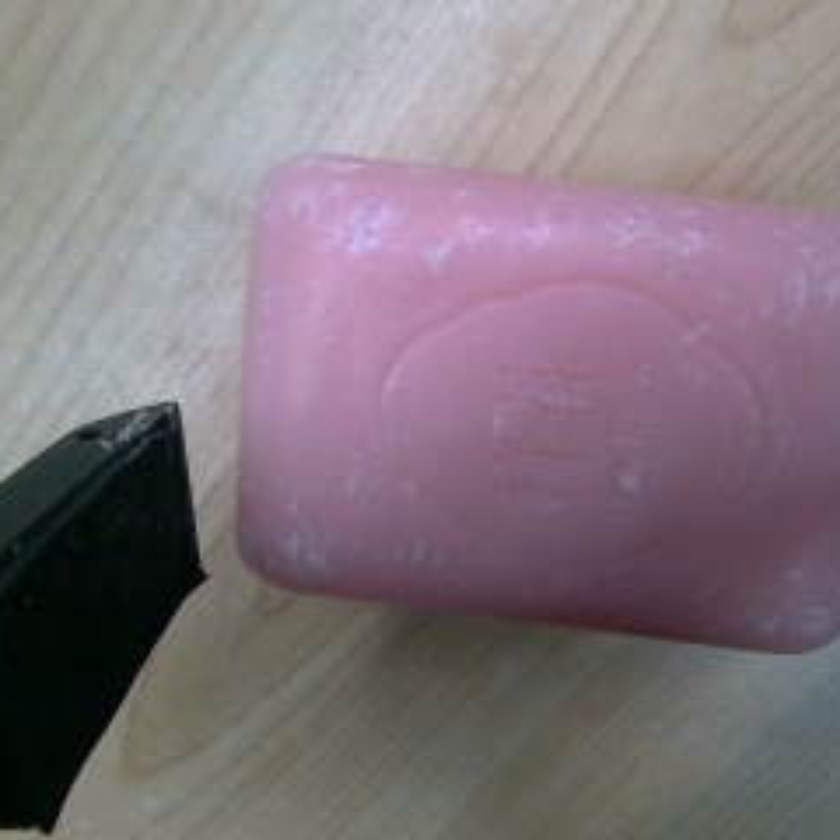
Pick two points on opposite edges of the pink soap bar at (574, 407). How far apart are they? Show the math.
Physical size ≈ 4.9 cm
Opposite edges: (548, 616), (602, 189)
Size in the image = √((602 − 548)² + (616 − 189)²) = 430 px
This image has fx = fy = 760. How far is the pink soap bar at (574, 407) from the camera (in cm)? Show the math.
Depth = focal length × physical size / size in the image = 760 × 4.9 / 430 = 8.7 cm
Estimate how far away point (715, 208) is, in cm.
8.2
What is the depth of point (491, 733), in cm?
12.4
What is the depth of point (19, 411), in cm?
11.9
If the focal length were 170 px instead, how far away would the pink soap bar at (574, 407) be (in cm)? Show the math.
Depth = focal length × physical size / size in the image = 170 × 4.9 / 430 = 1.9 cm
